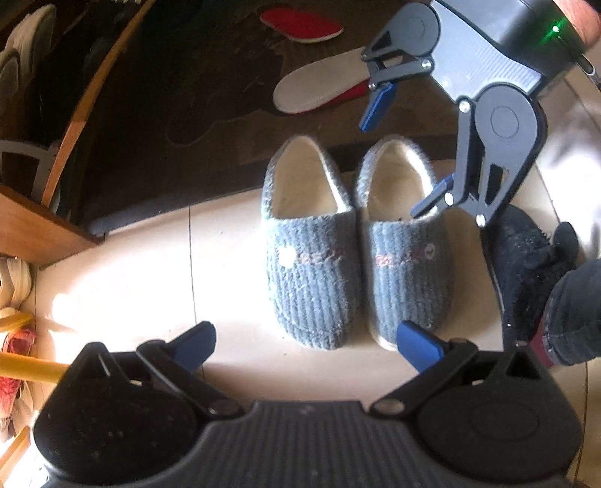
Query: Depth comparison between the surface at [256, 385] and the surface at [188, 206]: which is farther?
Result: The surface at [188, 206].
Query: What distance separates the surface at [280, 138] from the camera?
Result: 40.8 cm.
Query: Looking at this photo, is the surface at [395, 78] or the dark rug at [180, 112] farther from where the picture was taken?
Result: The dark rug at [180, 112].
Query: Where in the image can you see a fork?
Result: Fork not visible.
